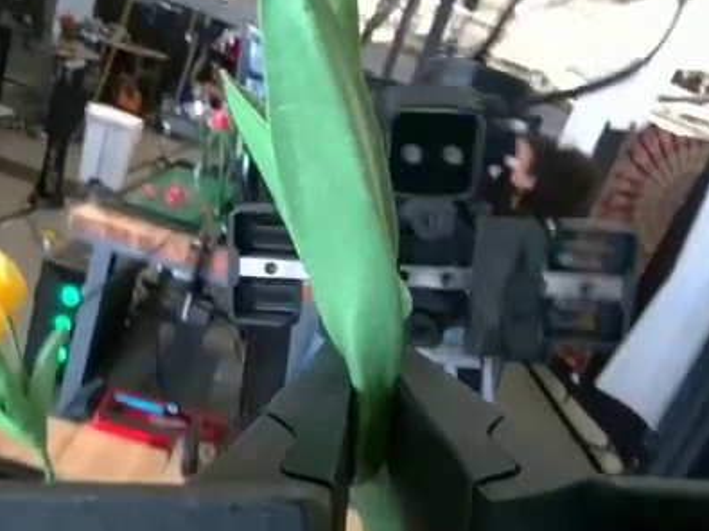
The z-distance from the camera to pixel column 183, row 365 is 2.16 m.
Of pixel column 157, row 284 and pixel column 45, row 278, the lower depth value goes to pixel column 45, row 278.
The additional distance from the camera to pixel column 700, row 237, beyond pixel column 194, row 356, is 0.56 m.
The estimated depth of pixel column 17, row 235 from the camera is 3.29 m.
